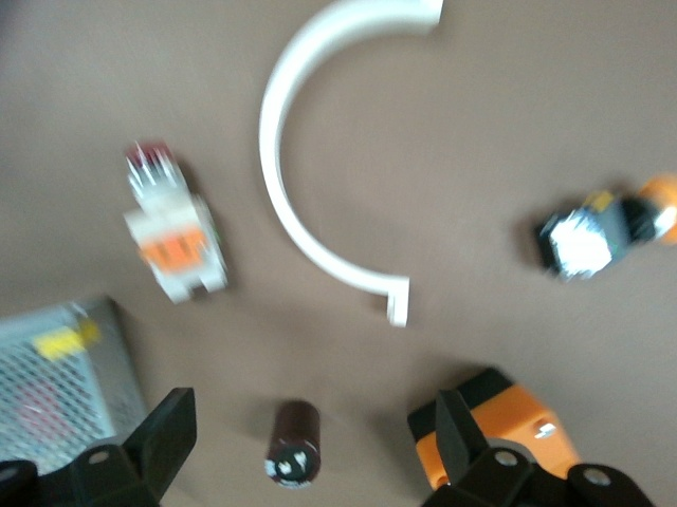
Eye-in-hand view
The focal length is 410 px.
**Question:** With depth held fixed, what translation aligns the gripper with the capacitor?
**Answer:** 1.6 centimetres to the left, 4.1 centimetres down.

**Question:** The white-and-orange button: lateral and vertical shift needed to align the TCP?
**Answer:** 7.9 centimetres to the left, 6.8 centimetres up.

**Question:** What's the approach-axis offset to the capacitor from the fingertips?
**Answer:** Around 5.0 centimetres.

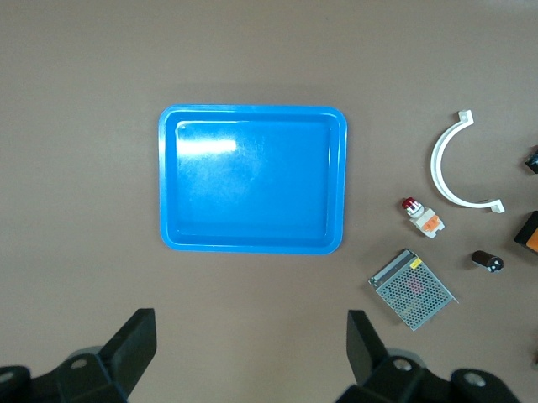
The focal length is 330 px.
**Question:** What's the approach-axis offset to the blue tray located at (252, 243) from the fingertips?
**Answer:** Around 44.4 centimetres.

